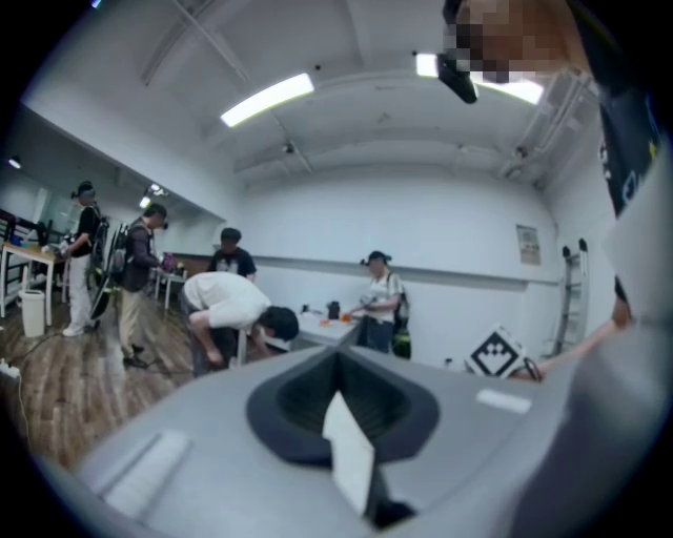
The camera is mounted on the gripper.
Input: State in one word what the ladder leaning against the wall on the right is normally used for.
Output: Climbing
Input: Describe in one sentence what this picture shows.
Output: A fisheye view from a gripper over a grey surface shows several people, some wearing head-mounted gear and backpacks, standing or bending near tables in a white-walled room with a wooden floor.
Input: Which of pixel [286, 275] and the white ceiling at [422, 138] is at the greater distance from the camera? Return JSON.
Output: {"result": "pixel [286, 275]"}
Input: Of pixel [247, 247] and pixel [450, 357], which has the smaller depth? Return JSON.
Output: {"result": "pixel [450, 357]"}
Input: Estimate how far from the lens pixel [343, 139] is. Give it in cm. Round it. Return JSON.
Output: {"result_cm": 191}
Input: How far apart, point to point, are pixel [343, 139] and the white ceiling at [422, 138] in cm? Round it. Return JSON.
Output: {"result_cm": 108}
